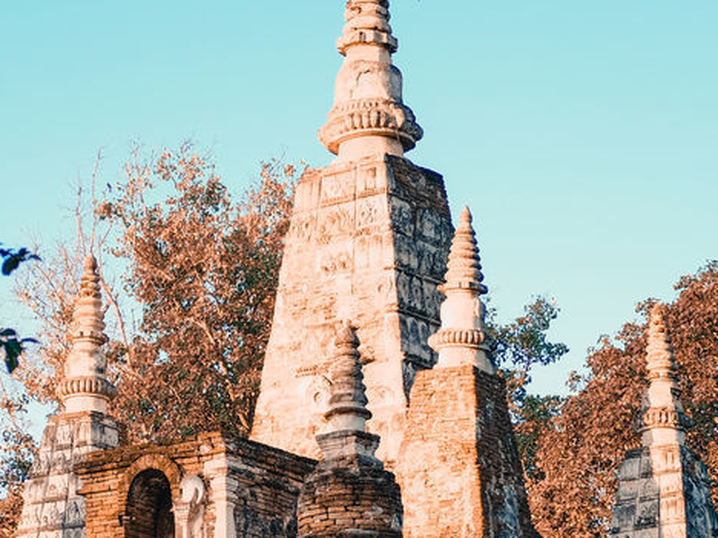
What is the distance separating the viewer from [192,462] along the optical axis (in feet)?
68.1

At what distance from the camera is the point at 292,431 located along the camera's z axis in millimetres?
23414

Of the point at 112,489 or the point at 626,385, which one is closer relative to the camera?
the point at 112,489

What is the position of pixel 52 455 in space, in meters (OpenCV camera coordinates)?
(-3.42, 2.09, 23.95)

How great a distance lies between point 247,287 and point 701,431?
292 inches

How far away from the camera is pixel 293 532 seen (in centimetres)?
2134

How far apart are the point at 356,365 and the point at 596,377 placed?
15.4 metres

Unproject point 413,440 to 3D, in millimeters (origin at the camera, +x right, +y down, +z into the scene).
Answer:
(548, 1731, 21798)

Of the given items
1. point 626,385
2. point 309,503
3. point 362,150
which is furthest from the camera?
point 626,385

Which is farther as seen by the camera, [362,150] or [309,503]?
[362,150]

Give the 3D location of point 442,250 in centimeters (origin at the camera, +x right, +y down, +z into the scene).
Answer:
(93, -20, 2448)

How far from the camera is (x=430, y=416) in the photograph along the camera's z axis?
21.7 metres

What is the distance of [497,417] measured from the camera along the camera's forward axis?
21936 mm

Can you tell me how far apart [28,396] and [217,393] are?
4.01 m

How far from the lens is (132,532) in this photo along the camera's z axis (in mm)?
21152

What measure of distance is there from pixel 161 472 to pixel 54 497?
2897mm

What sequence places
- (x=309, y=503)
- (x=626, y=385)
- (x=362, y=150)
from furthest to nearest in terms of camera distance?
(x=626, y=385), (x=362, y=150), (x=309, y=503)

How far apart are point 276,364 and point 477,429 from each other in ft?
10.7

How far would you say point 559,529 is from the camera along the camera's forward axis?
1281 inches

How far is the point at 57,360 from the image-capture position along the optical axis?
35.0 m

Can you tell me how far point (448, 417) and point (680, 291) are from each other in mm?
13525

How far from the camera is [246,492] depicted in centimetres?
2079
